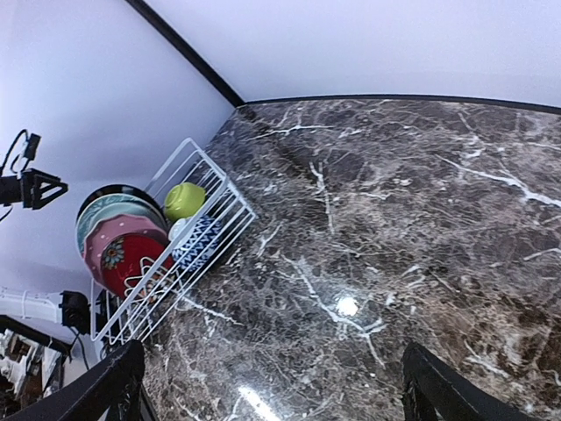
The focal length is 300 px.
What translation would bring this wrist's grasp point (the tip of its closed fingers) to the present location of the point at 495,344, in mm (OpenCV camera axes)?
(214, 76, 120)

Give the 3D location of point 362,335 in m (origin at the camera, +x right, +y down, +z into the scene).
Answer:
(0.102, 0.140, 0.310)

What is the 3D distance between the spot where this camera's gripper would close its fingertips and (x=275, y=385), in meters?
0.295

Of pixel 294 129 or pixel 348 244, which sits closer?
pixel 348 244

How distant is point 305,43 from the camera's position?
53.7cm

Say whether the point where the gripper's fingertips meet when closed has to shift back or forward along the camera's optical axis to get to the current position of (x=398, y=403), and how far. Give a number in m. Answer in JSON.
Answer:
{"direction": "forward", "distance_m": 0.148}

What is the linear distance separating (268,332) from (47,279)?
752 millimetres

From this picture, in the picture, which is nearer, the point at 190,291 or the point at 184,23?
the point at 190,291

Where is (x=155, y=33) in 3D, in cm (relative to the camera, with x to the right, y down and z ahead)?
(-34.8, -52.8, 74.3)

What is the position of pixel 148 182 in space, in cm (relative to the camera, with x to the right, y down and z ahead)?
(-37.5, -8.6, 85.9)

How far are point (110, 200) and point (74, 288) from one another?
0.447 m

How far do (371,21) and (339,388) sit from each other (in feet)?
1.703

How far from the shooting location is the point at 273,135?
67.0cm

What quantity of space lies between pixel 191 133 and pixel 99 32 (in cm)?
43.1

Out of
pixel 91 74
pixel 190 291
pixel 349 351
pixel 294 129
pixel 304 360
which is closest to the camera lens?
pixel 349 351

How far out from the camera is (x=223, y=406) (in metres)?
0.359

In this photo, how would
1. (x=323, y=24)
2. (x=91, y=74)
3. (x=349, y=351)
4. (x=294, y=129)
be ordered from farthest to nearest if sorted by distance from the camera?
(x=91, y=74) > (x=294, y=129) > (x=323, y=24) > (x=349, y=351)

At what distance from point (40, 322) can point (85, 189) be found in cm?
45.6

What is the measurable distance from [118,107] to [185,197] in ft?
1.261

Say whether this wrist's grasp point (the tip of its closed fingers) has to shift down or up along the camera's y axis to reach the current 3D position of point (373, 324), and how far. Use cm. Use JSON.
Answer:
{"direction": "down", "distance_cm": 7.6}

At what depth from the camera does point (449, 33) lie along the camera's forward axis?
1.074ft

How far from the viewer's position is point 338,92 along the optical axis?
0.617 m

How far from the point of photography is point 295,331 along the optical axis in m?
0.366

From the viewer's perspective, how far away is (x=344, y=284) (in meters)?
0.362

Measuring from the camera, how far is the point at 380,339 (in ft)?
0.963

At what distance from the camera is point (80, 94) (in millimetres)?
668

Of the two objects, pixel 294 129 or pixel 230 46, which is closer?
pixel 294 129
